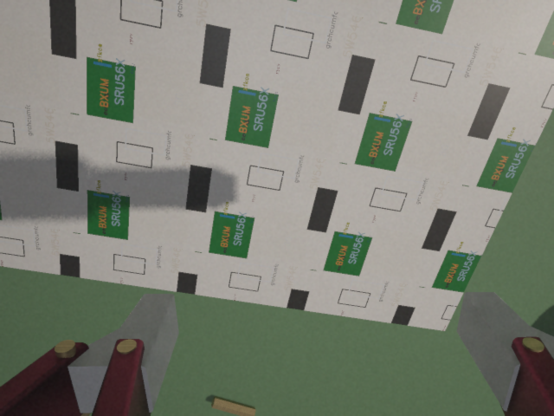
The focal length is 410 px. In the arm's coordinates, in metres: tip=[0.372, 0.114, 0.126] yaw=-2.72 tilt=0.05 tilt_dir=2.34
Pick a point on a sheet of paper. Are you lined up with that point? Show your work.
Sheet of paper: at (270, 145)
Where the gripper would land: (297, 182)
Offset right in the image: about -0.015 m
Offset up in the image: about 0.021 m
Image right, in the arm's axes = (cos(yaw), sin(yaw)) = (cos(-2.72), sin(-2.72)) = (-0.912, -0.409)
Image up, in the arm's axes = (-sin(yaw), cos(yaw)) = (0.409, -0.912)
Move = offset right * image right + offset up * image up = -0.015 * (-0.912, -0.409) + 0.021 * (0.409, -0.912) = (0.022, -0.013) m
Target = tip + move = (0.372, 0.114) + (0.022, -0.013) = (0.394, 0.101) m
Distance to move = sqrt(0.022^2 + (-0.013)^2) = 0.026 m
Lined up (within 0.02 m)? 0.026 >= 0.02, so no
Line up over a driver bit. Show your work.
Driver bit: at (233, 406)
Where the gripper would land: (297, 182)
Offset right in the image: about -0.044 m
Offset up in the image: about -0.168 m
Image right, in the arm's axes = (cos(yaw), sin(yaw)) = (cos(-2.72), sin(-2.72)) = (-0.912, -0.409)
Image up, in the arm's axes = (-sin(yaw), cos(yaw)) = (0.409, -0.912)
Move = offset right * image right + offset up * image up = -0.044 * (-0.912, -0.409) + (-0.168) * (0.409, -0.912) = (-0.029, 0.171) m
Target = tip + move = (0.372, 0.114) + (-0.029, 0.171) = (0.343, 0.285) m
Distance to move = sqrt((-0.029)^2 + 0.171^2) = 0.173 m
Already lined up (within 0.02 m)? 0.173 >= 0.02, so no
